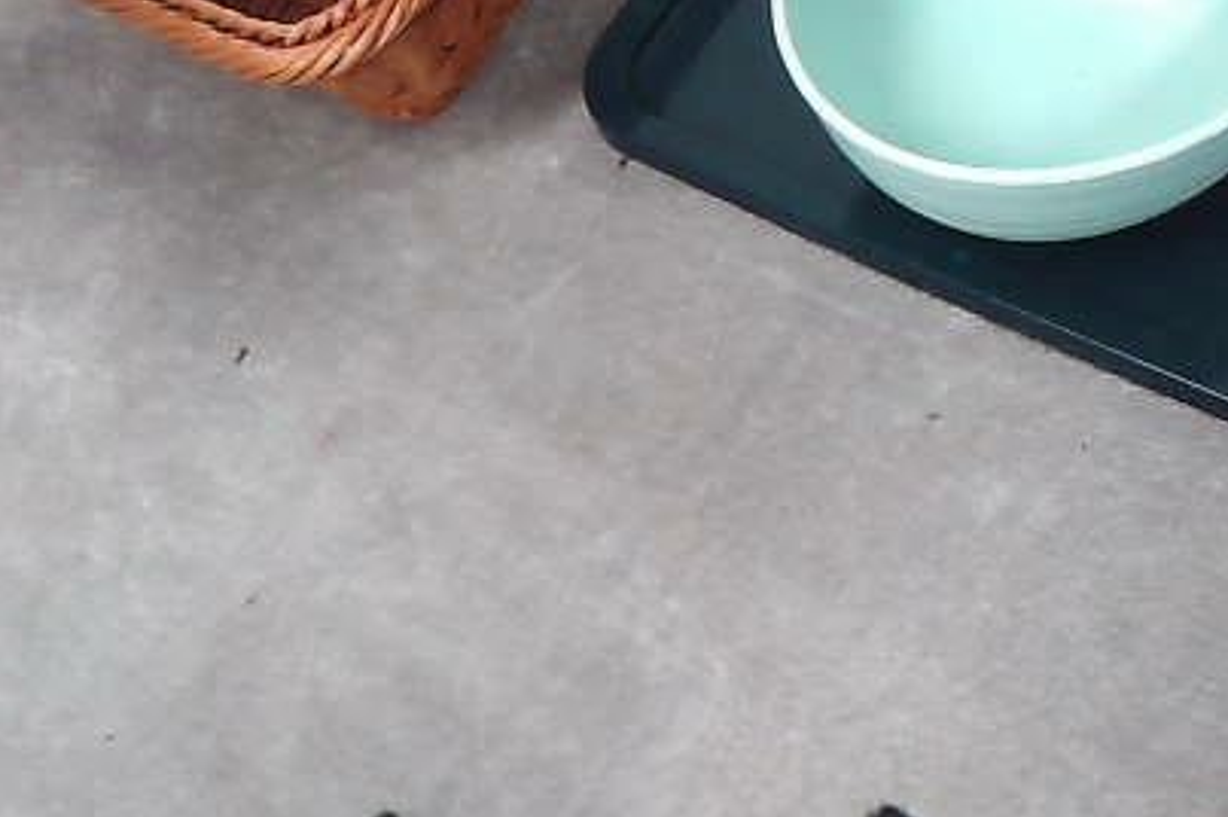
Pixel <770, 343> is 0.0 centimetres above the table.
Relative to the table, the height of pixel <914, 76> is 1.7 centimetres.
